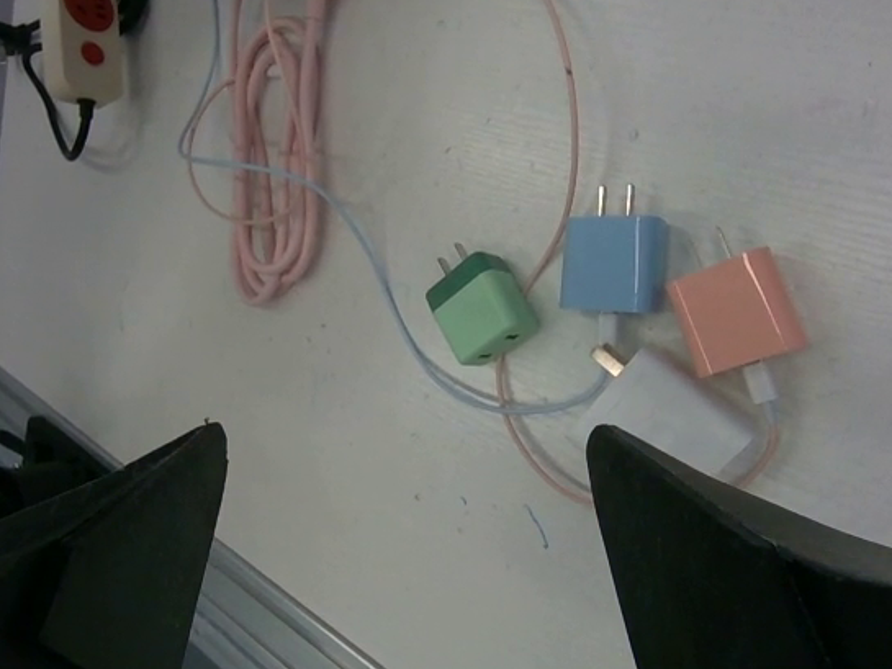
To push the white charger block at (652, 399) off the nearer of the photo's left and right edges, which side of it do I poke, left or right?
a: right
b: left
b
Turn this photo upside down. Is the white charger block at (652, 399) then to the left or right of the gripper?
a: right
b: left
b
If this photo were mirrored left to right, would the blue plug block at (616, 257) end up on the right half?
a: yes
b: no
b
